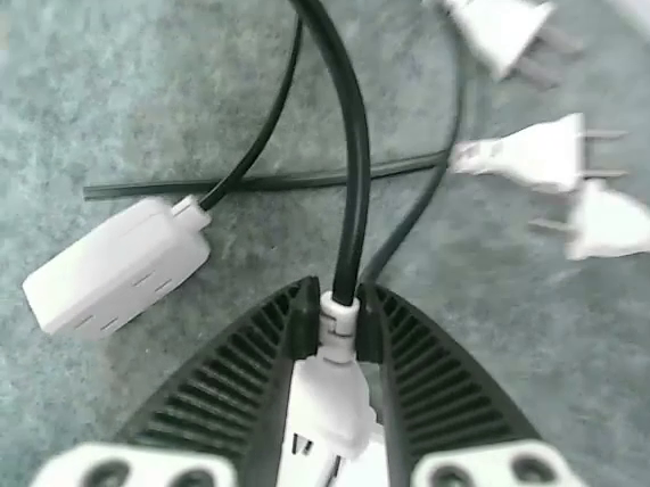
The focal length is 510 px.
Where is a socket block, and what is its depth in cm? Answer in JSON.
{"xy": [114, 266], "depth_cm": 15.5}
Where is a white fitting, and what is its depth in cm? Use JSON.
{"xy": [331, 390], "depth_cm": 12.9}
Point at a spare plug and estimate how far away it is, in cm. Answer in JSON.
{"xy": [536, 154], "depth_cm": 16.1}
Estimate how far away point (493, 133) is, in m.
0.175
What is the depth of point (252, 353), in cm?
9.9
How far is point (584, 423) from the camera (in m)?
0.160
